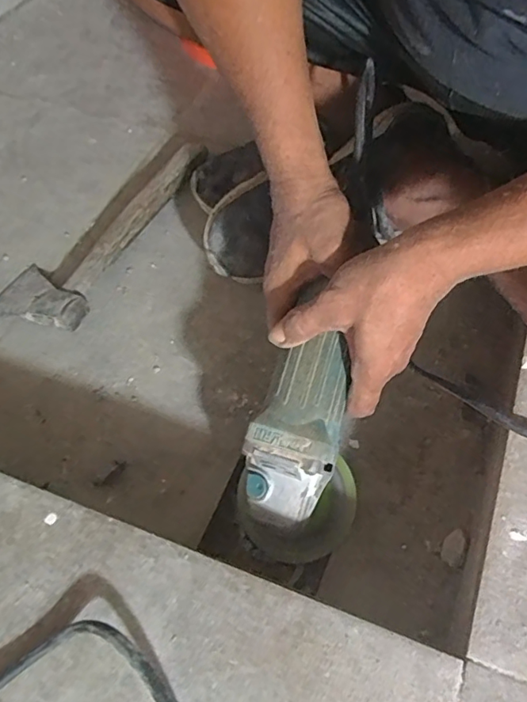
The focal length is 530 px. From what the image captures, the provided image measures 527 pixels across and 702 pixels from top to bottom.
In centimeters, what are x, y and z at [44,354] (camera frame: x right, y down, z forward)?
(-22.7, 0.4, 57.0)

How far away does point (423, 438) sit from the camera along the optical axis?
18.67 inches

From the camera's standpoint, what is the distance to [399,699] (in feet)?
0.97

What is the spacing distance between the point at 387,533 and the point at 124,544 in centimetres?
21.2

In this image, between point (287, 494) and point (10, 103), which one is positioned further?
point (10, 103)

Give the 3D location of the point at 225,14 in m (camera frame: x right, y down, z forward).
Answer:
(-0.024, -0.220, 0.346)

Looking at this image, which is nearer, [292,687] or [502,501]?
[292,687]

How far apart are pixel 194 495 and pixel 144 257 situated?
11.72 inches

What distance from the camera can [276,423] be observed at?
0.39 metres

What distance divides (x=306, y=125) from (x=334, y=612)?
33.7cm

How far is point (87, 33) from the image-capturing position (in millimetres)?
925

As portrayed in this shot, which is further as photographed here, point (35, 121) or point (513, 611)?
point (35, 121)

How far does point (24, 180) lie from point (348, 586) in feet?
2.09

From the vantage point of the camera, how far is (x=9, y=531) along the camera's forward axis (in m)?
0.37

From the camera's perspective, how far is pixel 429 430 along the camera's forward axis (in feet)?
1.56

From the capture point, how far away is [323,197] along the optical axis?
39.7cm

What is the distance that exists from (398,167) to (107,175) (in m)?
0.41

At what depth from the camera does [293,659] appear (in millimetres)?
312

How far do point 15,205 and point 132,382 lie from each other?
0.33 meters

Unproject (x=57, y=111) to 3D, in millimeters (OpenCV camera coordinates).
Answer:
(-302, -354, 802)

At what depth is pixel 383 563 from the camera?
423mm

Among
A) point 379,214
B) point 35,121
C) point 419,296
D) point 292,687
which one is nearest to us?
point 292,687

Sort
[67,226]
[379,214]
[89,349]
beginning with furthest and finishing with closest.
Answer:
[67,226]
[89,349]
[379,214]
